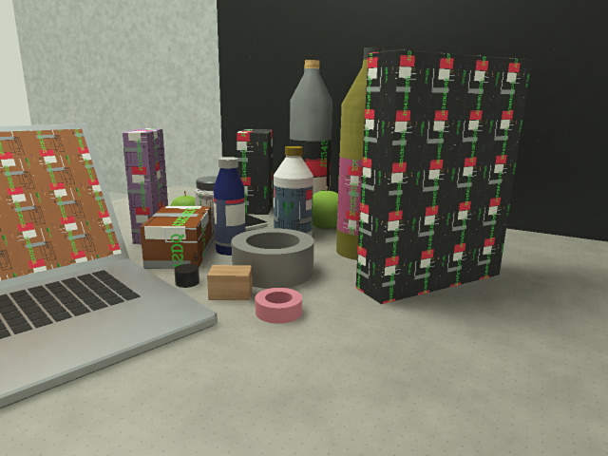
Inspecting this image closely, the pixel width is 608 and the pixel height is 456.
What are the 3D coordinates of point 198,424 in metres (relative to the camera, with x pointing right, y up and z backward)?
(-0.082, -0.152, -0.348)

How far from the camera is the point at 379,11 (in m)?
1.098

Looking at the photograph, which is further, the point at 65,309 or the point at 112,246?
the point at 112,246

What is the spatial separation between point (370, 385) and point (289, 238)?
305mm

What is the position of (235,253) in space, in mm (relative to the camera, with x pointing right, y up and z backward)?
(-93, -34, -608)

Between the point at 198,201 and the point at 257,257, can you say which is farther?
the point at 198,201

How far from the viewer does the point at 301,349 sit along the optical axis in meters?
0.453

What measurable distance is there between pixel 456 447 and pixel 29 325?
1.381ft

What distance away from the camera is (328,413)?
362 mm

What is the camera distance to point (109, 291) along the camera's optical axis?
0.547m

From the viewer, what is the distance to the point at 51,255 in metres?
0.596

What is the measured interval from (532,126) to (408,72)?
2.194ft

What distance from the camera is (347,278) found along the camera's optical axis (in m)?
0.628

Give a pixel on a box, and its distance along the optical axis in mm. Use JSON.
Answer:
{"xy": [144, 176], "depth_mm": 721}

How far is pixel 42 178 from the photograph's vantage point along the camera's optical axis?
61.9 centimetres

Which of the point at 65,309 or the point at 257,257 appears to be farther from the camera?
the point at 257,257

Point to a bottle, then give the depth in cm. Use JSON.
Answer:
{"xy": [228, 205], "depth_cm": 68.8}

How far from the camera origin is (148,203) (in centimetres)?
73.4

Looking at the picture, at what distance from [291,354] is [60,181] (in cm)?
42.4
